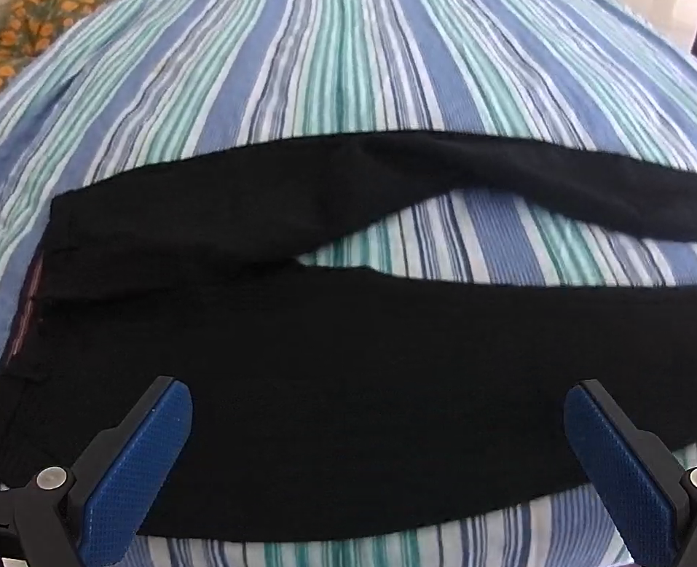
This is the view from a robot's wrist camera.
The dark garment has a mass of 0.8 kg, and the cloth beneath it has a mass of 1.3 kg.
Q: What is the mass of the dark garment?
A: 0.8 kg
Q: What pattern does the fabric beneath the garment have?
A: Stripes
Q: Determine the distance from the black pants located at (382, 355) to point (510, 544). Reply in plain English.
A: I'd say 16.1cm.
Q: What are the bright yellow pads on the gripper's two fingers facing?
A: The pads are blue, not yellow
Q: Does the black pants located at (382, 355) lie farther from the camera than point (510, 544)? (Y/N)
A: Y
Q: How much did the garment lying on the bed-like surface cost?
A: The photo can't tell us what it cost.
